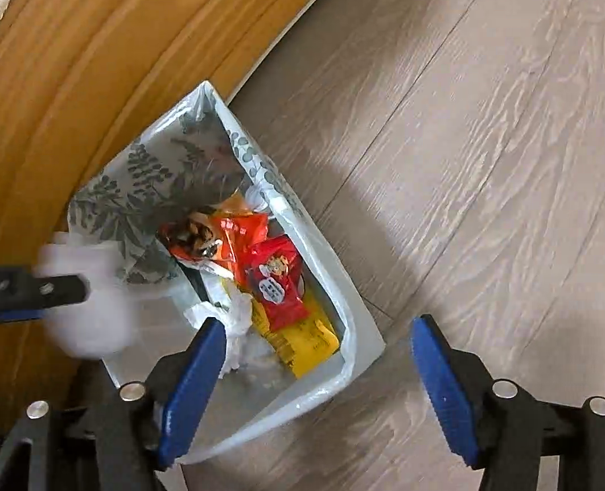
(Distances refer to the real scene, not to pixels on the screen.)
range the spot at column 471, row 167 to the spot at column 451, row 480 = 40 centimeters
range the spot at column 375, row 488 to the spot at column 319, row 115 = 52 centimeters
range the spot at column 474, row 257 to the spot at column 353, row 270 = 15 centimeters
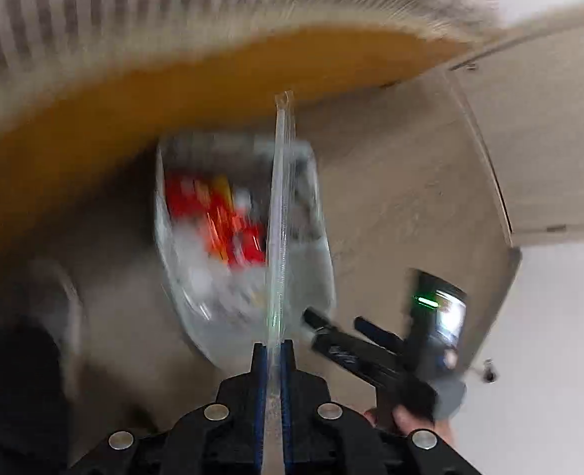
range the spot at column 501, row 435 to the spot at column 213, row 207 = 92 centimeters
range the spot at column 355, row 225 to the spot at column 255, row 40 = 60 centimeters
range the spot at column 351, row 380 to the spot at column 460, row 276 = 59 centimeters
